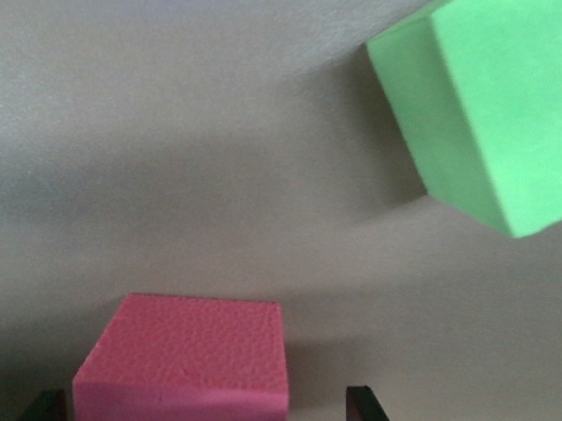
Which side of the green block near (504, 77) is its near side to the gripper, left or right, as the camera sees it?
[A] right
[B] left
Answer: B
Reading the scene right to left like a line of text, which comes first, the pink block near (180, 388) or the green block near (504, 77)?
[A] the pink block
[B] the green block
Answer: B
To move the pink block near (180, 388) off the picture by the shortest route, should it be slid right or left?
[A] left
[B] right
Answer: A
